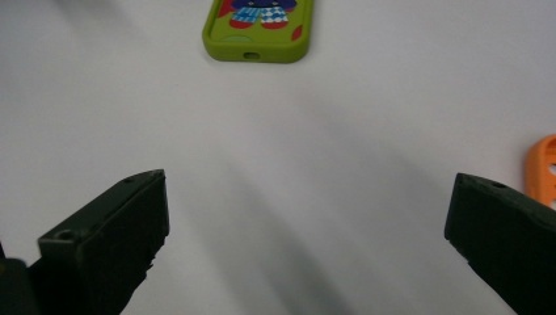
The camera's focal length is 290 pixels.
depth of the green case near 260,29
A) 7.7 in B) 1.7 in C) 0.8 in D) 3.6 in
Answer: A) 7.7 in
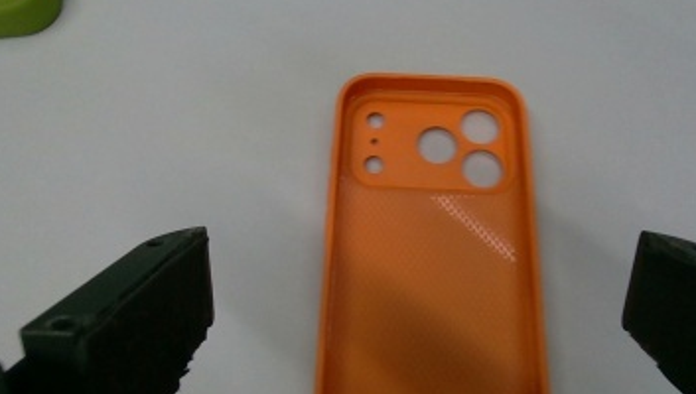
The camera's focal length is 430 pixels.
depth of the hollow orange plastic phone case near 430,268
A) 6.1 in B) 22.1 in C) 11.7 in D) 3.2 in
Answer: A) 6.1 in
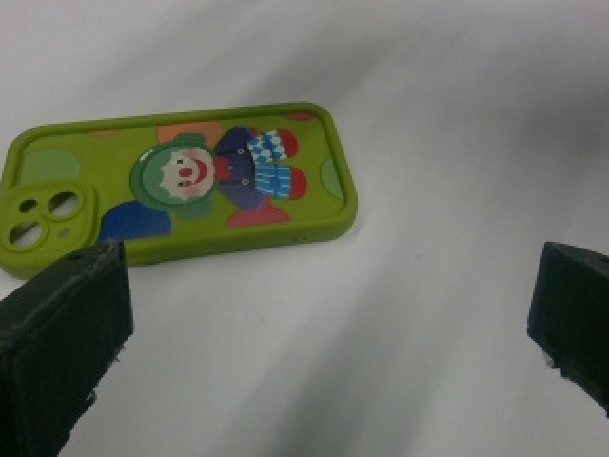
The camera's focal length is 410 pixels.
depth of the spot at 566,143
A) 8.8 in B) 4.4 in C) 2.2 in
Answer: A) 8.8 in
